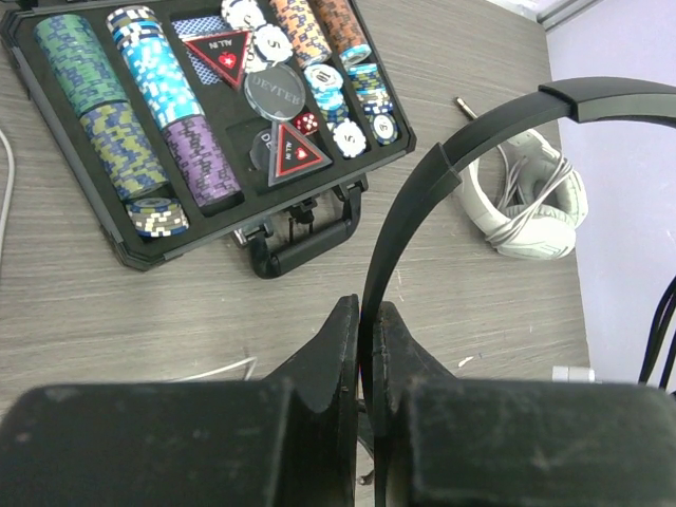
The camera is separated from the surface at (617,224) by 70.8 cm.
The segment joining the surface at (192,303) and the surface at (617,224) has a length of 65.7 cm.
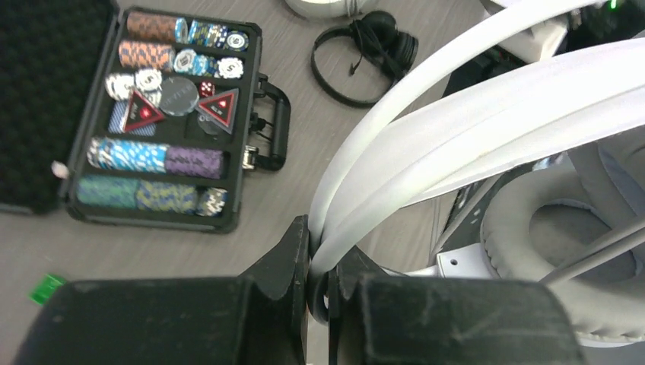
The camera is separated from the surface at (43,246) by 43.6 cm.
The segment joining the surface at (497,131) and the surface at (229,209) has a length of 39.5 cm.
